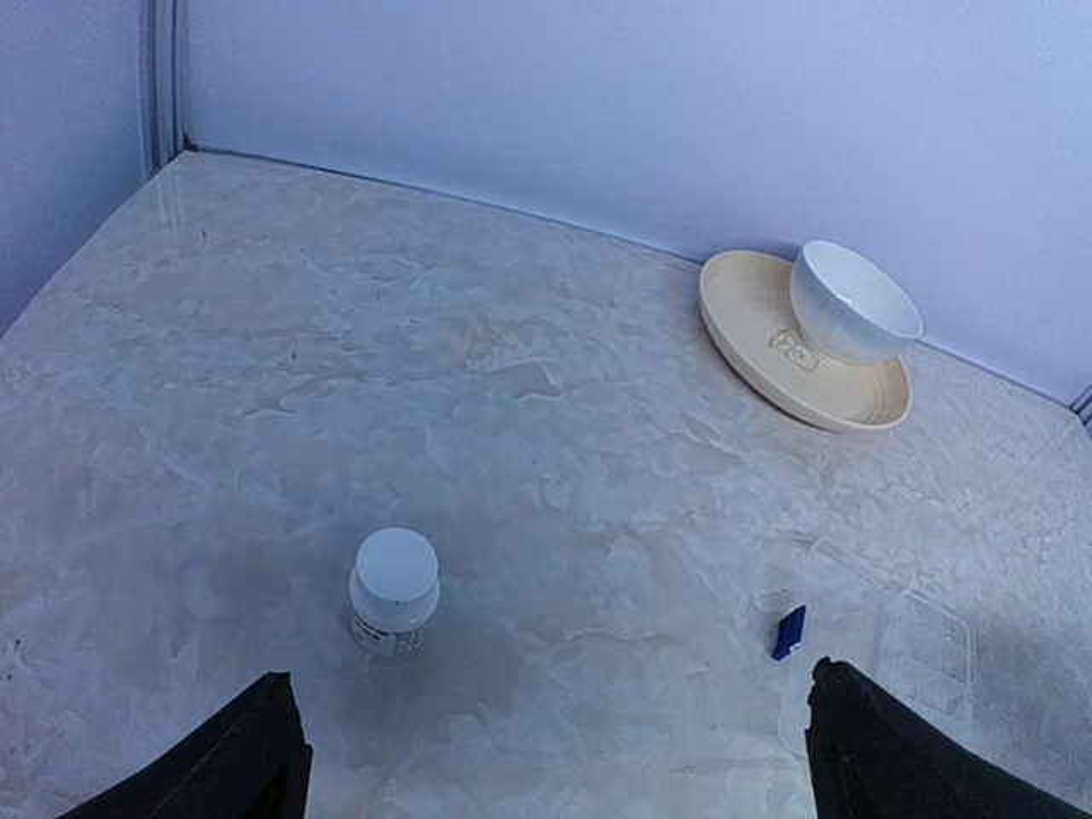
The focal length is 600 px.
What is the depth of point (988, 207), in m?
0.468
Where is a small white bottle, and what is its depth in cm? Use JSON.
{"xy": [396, 572], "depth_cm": 19.3}
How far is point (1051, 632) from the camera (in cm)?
33.5
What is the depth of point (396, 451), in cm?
29.8
